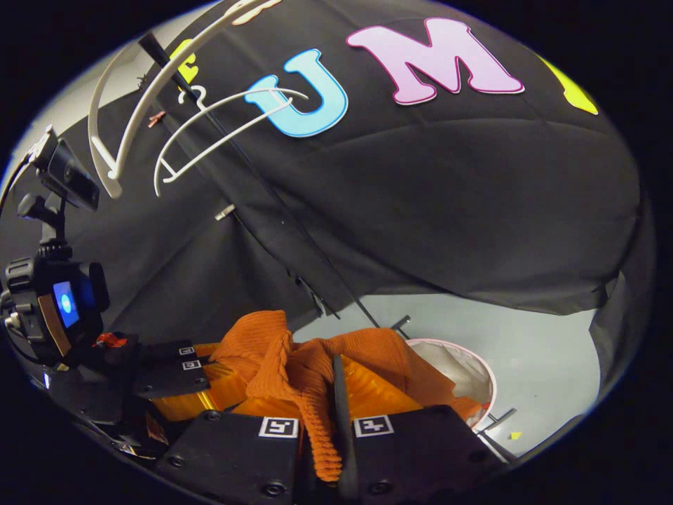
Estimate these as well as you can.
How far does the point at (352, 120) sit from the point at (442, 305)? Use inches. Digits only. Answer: 45.8
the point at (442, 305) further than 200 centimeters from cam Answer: no
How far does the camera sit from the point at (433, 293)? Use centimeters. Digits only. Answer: 127.6
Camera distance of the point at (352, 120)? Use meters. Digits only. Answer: 0.527
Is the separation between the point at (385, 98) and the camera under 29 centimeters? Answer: no
